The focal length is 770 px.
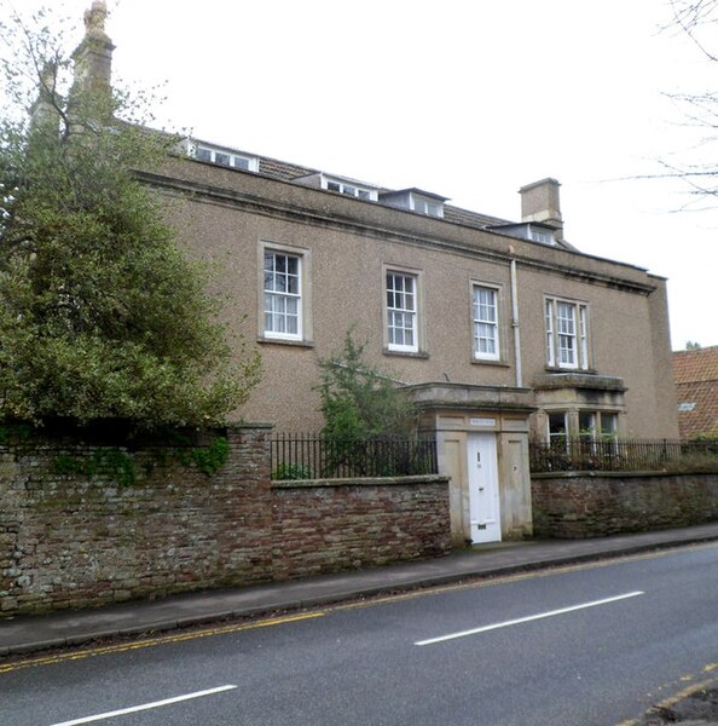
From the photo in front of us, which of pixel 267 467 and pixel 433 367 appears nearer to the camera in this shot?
pixel 267 467

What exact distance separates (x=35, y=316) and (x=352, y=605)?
6.07 m

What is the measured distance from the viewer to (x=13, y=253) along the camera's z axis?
1139 centimetres

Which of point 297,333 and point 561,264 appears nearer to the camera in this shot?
point 297,333

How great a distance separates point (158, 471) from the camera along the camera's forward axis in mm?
11867

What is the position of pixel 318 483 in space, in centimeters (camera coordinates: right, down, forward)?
(-71, 211, 1359)

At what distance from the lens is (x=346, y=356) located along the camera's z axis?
18250 millimetres

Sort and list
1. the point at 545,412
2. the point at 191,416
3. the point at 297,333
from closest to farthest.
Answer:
the point at 191,416 → the point at 297,333 → the point at 545,412

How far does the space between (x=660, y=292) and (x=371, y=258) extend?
1451cm

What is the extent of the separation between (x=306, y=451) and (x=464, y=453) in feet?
11.6

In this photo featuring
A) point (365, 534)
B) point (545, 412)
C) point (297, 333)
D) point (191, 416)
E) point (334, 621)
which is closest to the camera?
point (334, 621)

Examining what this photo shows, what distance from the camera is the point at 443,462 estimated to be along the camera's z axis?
1681cm

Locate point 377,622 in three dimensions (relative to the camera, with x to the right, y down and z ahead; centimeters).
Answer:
(23, 322, 963)

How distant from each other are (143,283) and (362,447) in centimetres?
572

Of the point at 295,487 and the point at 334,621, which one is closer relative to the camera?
the point at 334,621

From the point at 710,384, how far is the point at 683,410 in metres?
1.87

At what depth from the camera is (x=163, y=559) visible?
38.2 feet

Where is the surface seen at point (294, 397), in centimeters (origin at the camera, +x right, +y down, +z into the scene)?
(-150, 80, 1794)

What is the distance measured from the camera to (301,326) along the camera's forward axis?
60.7 ft

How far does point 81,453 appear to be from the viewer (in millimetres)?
11141

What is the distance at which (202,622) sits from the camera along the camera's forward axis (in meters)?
9.91

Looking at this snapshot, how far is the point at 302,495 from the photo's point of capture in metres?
13.4

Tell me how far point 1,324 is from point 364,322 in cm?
1051
